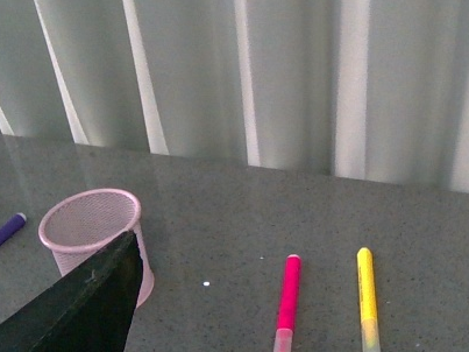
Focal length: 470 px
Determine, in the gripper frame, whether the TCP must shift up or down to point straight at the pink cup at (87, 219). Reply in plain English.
For pointing at the pink cup at (87, 219), the required vertical shift in the gripper's own frame is down.
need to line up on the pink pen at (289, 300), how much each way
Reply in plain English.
0.5 cm left and 28.9 cm down, then it's aligned.
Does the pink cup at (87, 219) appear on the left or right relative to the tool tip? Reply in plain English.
Pretty sure it's left.
